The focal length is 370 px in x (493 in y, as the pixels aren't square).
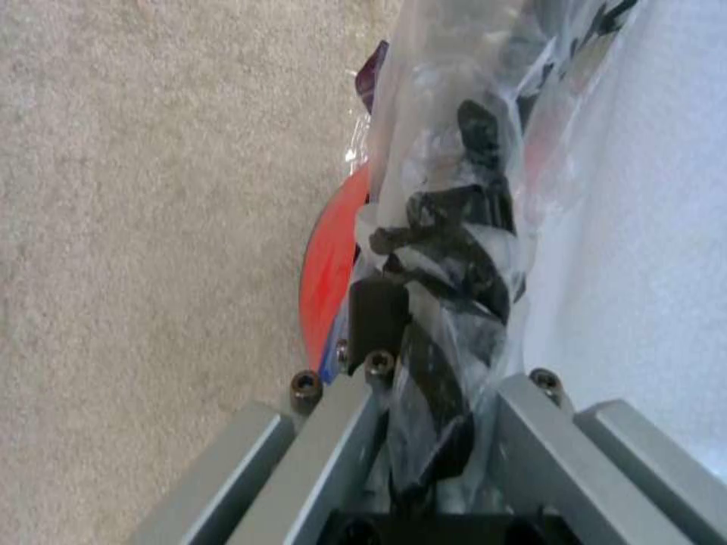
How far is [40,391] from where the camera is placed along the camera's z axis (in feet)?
0.992

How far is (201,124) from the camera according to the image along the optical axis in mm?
371

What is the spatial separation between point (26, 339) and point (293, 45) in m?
0.326

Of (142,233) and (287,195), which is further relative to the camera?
(287,195)

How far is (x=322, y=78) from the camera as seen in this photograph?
421mm

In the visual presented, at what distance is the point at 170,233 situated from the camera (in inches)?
13.73

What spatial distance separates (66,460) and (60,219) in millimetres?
153

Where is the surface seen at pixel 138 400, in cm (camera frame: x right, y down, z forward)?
(-19.7, 8.5, 32.4)

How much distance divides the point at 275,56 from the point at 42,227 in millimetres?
250

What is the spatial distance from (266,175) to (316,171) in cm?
5.4

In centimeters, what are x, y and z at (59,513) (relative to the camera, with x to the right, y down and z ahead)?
(-24.5, 14.7, 29.7)

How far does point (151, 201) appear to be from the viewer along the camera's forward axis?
34.7cm

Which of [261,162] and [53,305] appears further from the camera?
[261,162]

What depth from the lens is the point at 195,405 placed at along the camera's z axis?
0.339m

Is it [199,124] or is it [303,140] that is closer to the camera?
[199,124]

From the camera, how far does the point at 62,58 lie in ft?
1.107

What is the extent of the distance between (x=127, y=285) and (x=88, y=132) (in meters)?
0.113

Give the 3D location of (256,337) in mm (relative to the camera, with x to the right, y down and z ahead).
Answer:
(-104, 48, 364)

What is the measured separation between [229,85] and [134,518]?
317 mm

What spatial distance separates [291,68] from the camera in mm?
411

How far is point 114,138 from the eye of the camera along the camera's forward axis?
34.3 centimetres
